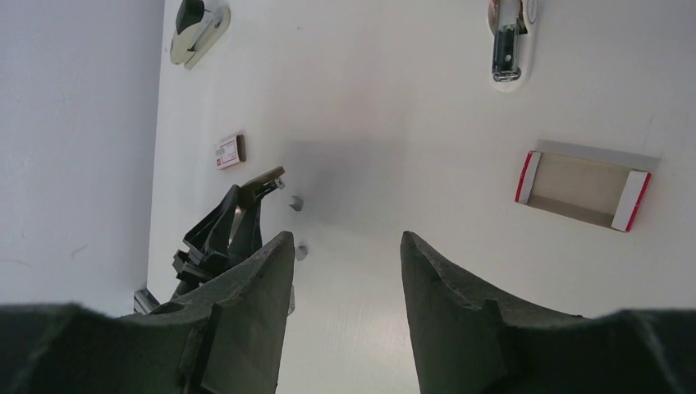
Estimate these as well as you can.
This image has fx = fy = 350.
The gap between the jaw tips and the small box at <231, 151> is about 0.404 metres.
